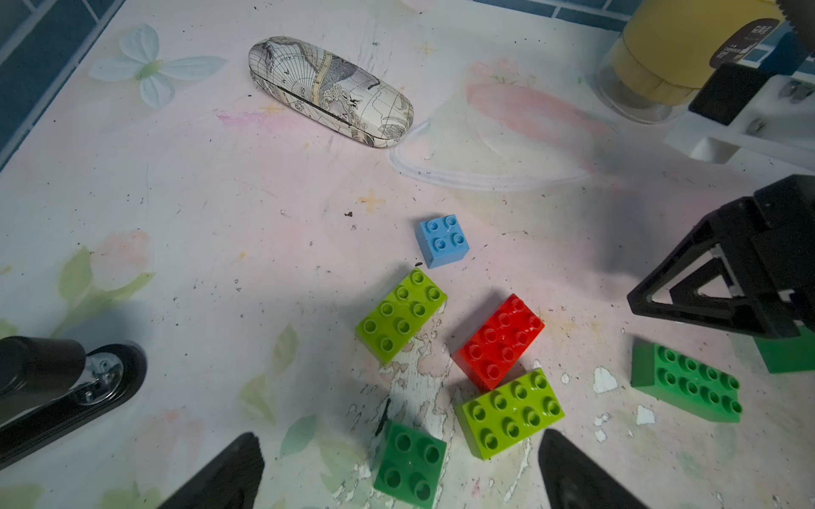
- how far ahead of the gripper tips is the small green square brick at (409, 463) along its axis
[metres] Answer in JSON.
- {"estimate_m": 0.029}
